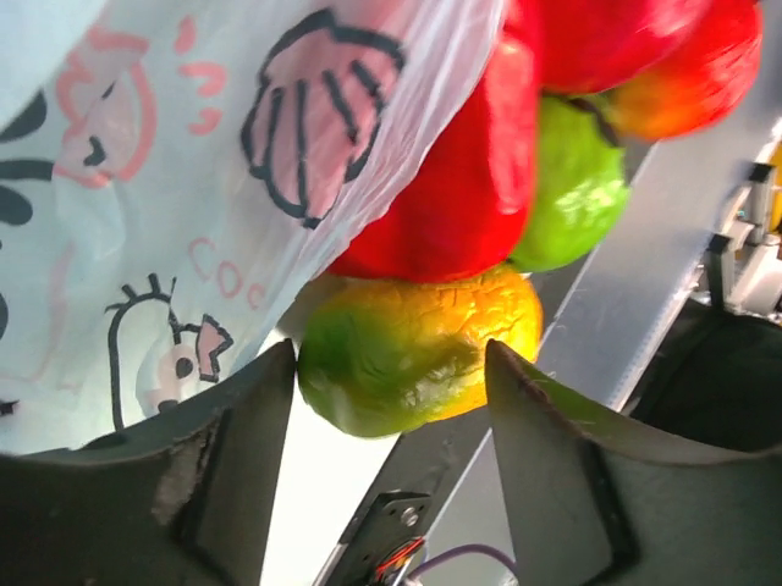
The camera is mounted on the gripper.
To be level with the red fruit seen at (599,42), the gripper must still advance 5.7 cm.
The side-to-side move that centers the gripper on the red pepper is 1.8 cm to the right.
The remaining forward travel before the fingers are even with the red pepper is 0.9 cm.
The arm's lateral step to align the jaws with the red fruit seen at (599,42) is 6.0 cm to the right.
